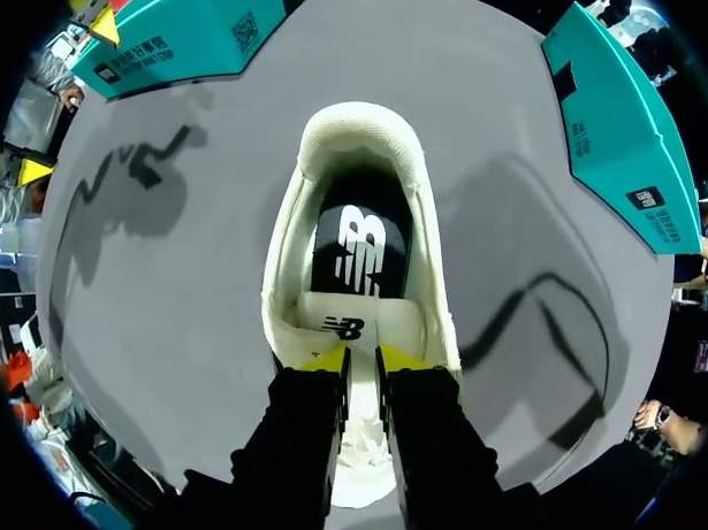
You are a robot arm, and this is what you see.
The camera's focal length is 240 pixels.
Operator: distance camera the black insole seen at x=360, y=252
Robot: The distance between the lens and the black insole seen at x=360, y=252 is 14.8 centimeters.
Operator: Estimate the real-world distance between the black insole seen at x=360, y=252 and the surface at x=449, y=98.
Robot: The straight-line distance between the black insole seen at x=360, y=252 and the surface at x=449, y=98 is 18.7 centimeters.
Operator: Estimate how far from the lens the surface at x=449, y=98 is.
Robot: From where the picture was taken, the surface at x=449, y=98 is about 18.8 centimeters away.
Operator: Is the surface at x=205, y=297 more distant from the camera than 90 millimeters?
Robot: Yep
